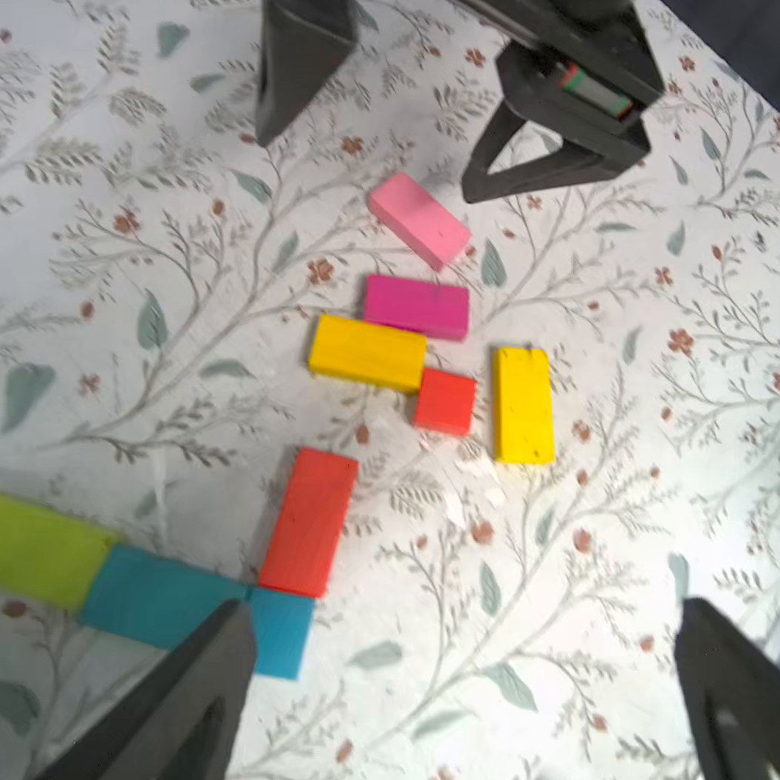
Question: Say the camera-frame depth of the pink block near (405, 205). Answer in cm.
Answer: 30 cm

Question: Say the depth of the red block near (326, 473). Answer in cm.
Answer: 24 cm

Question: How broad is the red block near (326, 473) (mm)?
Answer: 29 mm

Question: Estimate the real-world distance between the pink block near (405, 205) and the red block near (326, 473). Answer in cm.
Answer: 15 cm

